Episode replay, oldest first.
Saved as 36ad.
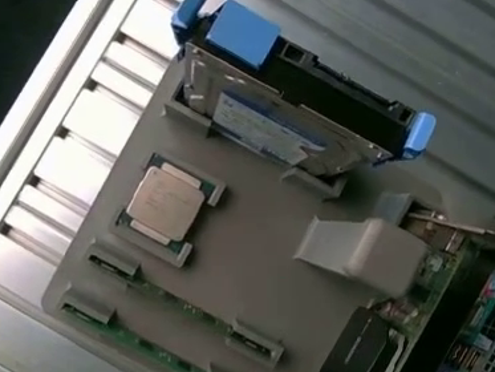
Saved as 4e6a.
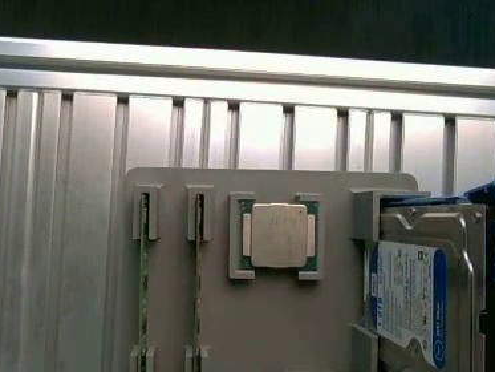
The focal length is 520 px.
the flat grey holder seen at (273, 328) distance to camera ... 14.4 in
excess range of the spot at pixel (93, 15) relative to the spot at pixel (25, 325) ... 33.5 in
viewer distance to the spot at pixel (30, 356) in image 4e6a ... 13.9 in
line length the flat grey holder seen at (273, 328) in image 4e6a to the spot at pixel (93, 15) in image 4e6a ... 41.2 in
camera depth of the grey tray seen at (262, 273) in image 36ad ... 14.4 in
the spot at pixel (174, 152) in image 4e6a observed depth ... 14.7 in
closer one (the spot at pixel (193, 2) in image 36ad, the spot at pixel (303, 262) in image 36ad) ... the spot at pixel (193, 2) in image 36ad
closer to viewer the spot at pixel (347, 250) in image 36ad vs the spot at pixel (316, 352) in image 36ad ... the spot at pixel (347, 250) in image 36ad
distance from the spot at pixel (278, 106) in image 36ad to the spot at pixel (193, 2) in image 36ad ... 2.3 in
